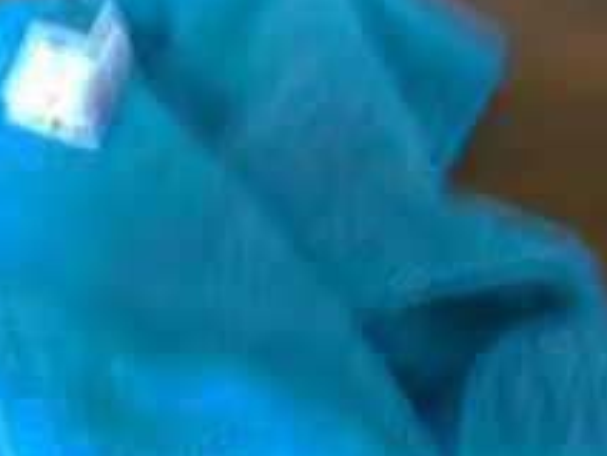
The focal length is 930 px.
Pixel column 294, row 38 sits 0.219 meters from the camera.
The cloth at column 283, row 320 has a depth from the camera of 0.181 meters.
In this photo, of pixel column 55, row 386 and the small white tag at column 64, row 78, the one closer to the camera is pixel column 55, row 386.
